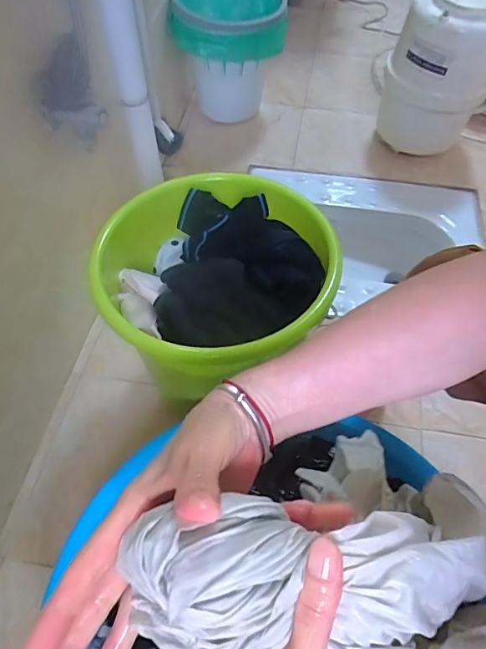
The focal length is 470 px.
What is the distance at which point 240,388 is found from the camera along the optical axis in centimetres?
29.7

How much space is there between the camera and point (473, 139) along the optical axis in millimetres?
1213

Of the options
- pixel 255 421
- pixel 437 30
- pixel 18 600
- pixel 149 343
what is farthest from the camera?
pixel 437 30

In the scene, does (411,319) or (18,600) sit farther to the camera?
(18,600)

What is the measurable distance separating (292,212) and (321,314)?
0.601 feet

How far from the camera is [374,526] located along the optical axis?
0.846 feet

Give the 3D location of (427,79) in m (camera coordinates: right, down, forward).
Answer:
(0.395, -0.527, 0.985)

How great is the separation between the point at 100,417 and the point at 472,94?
3.556 ft

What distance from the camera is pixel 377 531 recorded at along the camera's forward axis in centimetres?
25.6

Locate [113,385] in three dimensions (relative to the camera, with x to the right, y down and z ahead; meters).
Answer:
(-0.233, 0.109, 0.846)

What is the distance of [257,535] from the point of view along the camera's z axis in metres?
0.23

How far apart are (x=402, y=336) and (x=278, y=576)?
0.530 ft

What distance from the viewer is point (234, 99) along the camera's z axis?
3.853 ft

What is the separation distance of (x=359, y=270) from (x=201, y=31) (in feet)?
2.12

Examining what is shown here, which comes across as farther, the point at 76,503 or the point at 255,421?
the point at 76,503

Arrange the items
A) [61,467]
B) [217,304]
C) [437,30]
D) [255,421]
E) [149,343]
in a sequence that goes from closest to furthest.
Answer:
[255,421] → [149,343] → [217,304] → [61,467] → [437,30]

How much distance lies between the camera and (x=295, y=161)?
1.18 m

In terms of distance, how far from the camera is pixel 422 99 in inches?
39.57

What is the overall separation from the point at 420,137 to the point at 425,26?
0.24 meters

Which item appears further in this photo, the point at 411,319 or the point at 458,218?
the point at 458,218

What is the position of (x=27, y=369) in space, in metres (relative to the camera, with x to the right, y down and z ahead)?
(-0.321, 0.066, 0.700)

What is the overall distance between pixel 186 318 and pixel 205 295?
0.04m

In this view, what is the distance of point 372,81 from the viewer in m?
1.35
